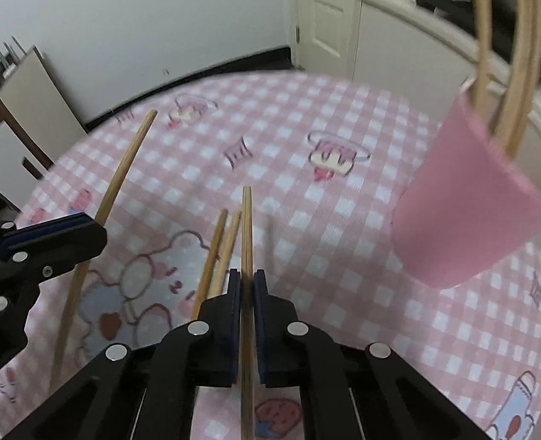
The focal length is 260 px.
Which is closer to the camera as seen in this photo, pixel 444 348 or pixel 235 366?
pixel 235 366

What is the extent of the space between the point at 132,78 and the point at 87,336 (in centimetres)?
149.9

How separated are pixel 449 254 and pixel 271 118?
0.19m

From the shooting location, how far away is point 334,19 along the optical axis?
3.239ft

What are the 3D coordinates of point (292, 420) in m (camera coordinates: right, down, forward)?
(0.016, 0.114, 0.120)

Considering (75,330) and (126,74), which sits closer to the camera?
(75,330)

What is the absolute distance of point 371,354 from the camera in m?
0.07

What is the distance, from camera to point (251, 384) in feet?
0.35

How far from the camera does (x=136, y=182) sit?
0.20 m

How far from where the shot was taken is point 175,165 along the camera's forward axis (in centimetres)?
21.0

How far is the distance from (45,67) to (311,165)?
4.953ft

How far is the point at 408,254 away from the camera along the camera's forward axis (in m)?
0.15

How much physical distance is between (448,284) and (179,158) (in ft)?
0.75

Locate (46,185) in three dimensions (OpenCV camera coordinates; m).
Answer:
(-0.242, -0.036, 0.211)

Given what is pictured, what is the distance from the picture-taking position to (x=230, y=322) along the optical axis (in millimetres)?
84

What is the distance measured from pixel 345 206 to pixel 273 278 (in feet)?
0.24

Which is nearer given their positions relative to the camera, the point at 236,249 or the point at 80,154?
the point at 236,249

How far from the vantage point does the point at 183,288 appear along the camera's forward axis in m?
0.16

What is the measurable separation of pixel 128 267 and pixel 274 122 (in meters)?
0.17

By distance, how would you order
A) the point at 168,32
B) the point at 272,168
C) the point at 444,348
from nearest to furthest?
1. the point at 444,348
2. the point at 272,168
3. the point at 168,32

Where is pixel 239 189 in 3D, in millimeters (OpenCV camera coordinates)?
(-23, -23, 196)

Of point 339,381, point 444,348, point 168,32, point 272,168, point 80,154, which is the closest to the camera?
point 339,381

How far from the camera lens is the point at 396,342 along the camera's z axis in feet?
0.45
